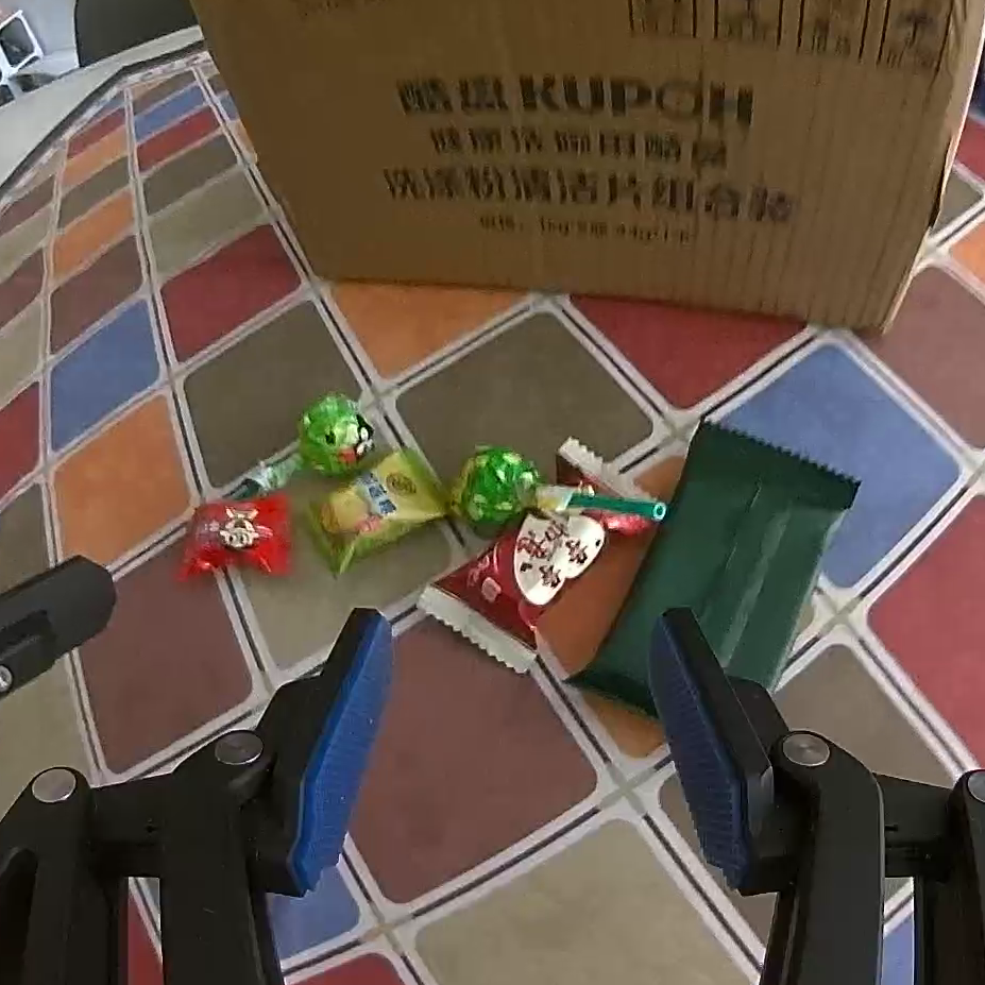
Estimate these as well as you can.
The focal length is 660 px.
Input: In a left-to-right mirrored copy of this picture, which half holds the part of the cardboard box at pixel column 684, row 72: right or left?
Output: left
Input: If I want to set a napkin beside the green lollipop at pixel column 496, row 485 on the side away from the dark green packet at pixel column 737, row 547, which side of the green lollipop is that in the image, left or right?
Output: left
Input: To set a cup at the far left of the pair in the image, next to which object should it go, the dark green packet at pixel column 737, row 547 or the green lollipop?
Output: the green lollipop
